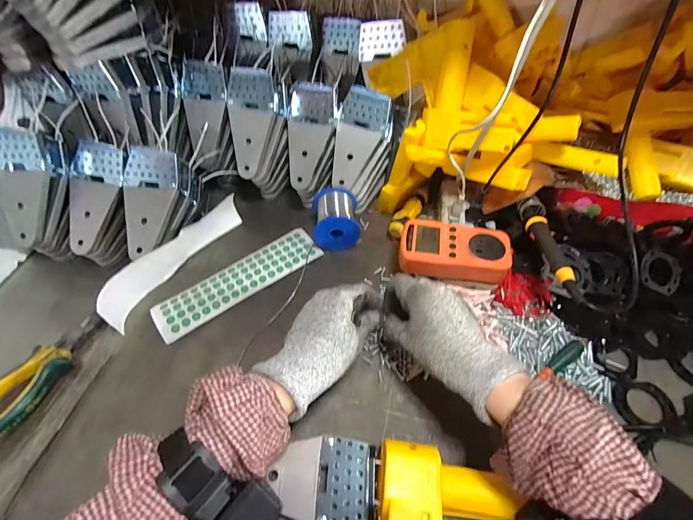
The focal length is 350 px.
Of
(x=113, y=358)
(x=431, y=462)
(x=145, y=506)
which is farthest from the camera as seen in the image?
(x=113, y=358)

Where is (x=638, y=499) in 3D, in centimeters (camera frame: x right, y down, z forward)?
(17.7, 14.6, 21.1)

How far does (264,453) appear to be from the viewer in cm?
27.0

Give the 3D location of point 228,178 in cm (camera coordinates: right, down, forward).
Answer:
(-18.7, -12.9, 54.9)

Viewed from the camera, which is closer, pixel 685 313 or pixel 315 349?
pixel 315 349

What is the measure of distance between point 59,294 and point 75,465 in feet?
0.71

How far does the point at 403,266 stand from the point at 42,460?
0.41 m

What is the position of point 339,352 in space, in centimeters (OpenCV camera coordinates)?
(-0.6, 8.4, 31.5)

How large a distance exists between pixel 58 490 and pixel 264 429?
0.22 metres

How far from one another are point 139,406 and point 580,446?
400 mm

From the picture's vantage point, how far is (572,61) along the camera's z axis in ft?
1.79

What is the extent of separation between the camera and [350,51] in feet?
1.71

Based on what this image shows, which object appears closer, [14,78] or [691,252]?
[14,78]

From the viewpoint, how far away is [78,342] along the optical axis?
39.6cm

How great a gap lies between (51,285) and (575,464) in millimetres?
582

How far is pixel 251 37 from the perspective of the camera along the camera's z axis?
0.52 metres

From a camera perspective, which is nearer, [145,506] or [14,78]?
[145,506]

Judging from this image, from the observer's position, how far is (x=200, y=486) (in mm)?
248

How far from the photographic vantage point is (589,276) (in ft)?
1.35

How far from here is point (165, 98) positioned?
1.512 feet

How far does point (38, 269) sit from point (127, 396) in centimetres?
23.6

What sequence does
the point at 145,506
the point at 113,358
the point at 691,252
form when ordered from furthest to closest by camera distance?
the point at 691,252
the point at 113,358
the point at 145,506

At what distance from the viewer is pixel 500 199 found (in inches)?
18.74
